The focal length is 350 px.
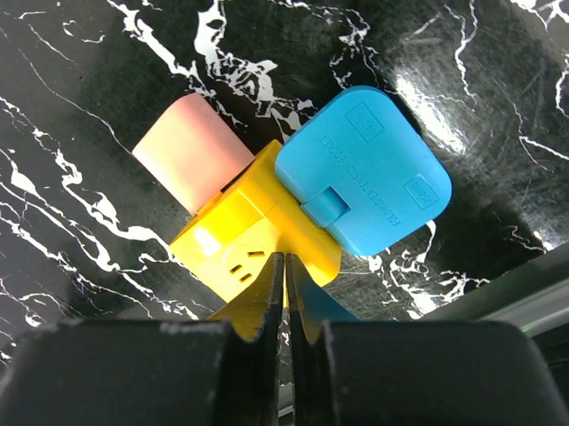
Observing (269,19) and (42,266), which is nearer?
(269,19)

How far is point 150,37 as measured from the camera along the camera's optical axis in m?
0.174

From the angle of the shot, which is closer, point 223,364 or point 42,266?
point 223,364

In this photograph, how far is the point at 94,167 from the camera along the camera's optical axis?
220 millimetres

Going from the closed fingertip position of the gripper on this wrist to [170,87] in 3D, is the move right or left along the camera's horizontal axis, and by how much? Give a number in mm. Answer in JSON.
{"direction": "left", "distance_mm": 61}

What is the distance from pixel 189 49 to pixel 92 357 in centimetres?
17.4

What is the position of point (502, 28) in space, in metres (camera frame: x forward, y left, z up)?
(0.145, -0.090, 0.079)

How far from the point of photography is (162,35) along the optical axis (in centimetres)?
17.2

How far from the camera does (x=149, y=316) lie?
0.284m

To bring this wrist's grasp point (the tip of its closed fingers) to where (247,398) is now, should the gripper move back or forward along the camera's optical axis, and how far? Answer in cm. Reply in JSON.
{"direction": "back", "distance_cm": 9.9}

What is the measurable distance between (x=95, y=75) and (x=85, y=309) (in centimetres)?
20.2

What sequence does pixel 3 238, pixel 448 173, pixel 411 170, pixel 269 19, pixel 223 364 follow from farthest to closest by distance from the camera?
pixel 3 238, pixel 448 173, pixel 269 19, pixel 411 170, pixel 223 364

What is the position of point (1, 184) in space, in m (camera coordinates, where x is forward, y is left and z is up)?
(0.242, 0.202, 0.023)

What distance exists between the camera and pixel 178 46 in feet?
0.568

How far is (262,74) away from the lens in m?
0.173

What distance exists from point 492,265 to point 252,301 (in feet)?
0.555

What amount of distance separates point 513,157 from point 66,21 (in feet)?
0.776

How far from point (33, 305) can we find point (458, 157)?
358 mm

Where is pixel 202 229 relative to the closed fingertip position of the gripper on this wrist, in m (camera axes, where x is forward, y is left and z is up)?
(0.004, 0.036, 0.014)

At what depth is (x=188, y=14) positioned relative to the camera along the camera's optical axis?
165 millimetres

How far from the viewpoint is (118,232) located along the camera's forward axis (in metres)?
0.244

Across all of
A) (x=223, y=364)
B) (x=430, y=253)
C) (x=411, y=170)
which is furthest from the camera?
(x=430, y=253)

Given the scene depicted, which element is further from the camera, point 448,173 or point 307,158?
point 448,173

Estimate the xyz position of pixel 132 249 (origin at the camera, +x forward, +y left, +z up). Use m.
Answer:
(0.250, 0.113, -0.024)

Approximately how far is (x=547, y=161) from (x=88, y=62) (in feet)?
0.792

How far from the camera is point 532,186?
0.574ft

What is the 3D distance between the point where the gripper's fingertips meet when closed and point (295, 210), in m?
0.023
